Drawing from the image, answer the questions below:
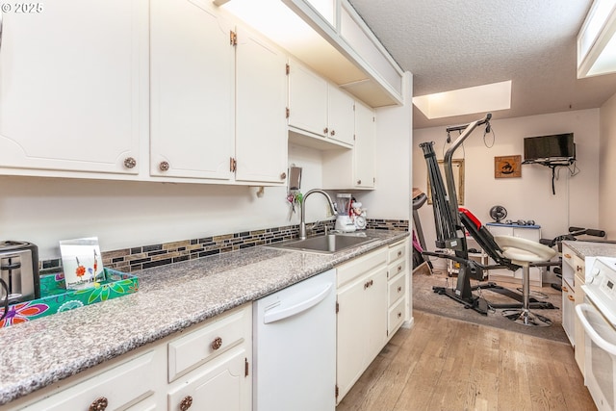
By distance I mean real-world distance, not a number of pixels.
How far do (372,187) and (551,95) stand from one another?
2.53 meters

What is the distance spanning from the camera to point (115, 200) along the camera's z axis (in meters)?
1.27

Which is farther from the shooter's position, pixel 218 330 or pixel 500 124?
pixel 500 124

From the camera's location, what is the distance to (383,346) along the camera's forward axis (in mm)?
2193

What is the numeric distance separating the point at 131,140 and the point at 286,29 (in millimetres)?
1028

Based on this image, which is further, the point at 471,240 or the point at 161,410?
the point at 471,240

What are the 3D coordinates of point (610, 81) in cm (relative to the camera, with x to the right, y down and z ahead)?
(306, -126, 303)

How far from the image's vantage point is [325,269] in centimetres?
146

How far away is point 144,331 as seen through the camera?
721mm

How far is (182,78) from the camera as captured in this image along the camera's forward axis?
1.19 m

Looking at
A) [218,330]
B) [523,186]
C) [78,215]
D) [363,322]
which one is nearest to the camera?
[218,330]

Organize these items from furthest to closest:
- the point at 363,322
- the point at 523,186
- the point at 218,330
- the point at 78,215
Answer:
the point at 523,186 → the point at 363,322 → the point at 78,215 → the point at 218,330

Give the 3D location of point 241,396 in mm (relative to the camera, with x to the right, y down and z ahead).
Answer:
(-226, 644, 1010)

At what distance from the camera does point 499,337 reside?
257 centimetres

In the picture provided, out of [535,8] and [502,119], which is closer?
[535,8]

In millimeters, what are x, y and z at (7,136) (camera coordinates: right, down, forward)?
(-791, -182, 786)

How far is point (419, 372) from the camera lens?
6.73 feet

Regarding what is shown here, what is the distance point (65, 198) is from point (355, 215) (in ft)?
6.90

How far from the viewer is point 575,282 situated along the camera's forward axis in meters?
2.00

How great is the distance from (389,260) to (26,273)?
2013 mm

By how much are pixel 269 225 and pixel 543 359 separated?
2.25 meters

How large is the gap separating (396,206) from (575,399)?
5.64 feet

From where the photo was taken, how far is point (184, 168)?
1214mm
